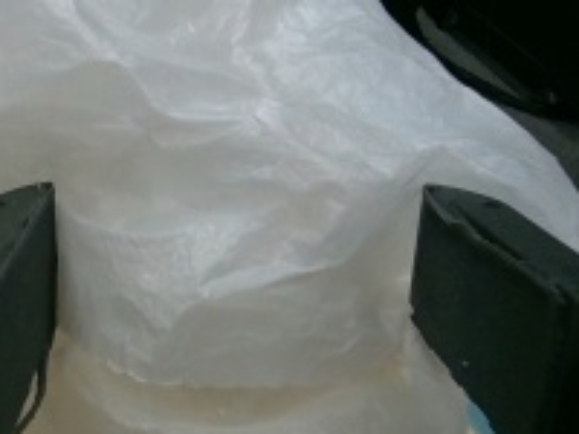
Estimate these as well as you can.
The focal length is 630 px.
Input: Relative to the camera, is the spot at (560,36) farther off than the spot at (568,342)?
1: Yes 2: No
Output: 1
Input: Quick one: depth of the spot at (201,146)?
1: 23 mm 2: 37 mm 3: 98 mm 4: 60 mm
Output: 3
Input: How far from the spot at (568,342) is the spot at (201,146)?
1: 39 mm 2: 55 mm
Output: 2
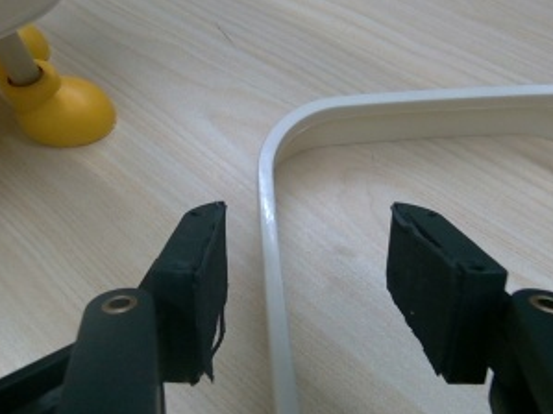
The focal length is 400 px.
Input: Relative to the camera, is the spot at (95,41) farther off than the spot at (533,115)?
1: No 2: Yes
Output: 2
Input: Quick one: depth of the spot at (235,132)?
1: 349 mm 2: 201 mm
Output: 2
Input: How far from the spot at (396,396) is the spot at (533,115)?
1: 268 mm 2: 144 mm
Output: 2
